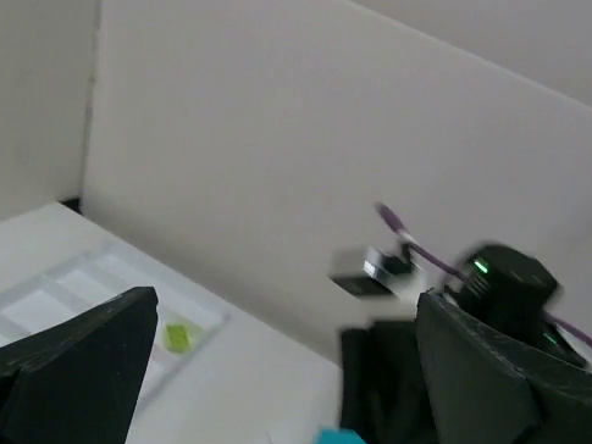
Query: What depth would a depth sensor at the camera report for pixel 104,234? Tell me briefly.
Result: About 93.4 cm from the camera.
Query: I want to know how far pixel 469,409 is from the camera. Answer in a sentence.
Result: Pixel 469,409 sits about 9.9 cm away.
Query: I'd like the distance from the camera to pixel 90,46. Tell me briefly.
Result: 86.0 cm or so.
Query: is pixel 219,312 closer than 200 cm to the camera
Write 1 for yes and 0 for no.
Result: 1
Query: Depth estimate for pixel 551,244, please. Tell me briefly.
Result: 67.8 cm from the camera.
Query: Give me the range from the camera to pixel 475,239. Answer in a sentence.
Result: The depth is 71.9 cm.
